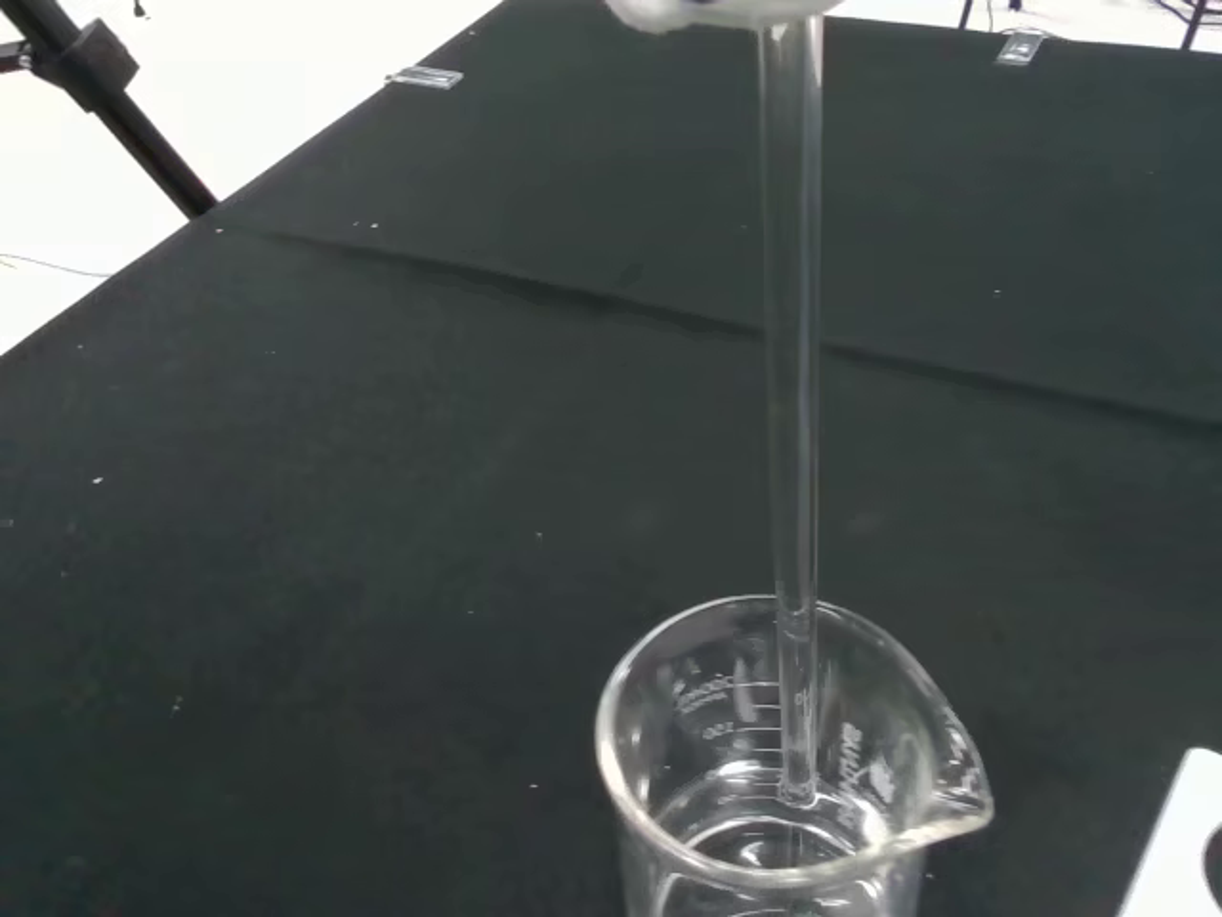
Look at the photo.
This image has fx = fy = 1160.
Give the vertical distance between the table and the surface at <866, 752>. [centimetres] 6.3 centimeters
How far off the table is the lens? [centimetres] 28.8 centimeters
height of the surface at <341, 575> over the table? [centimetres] 0.0 centimeters
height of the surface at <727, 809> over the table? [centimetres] 3.1 centimeters
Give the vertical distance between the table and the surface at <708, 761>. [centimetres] 4.7 centimeters
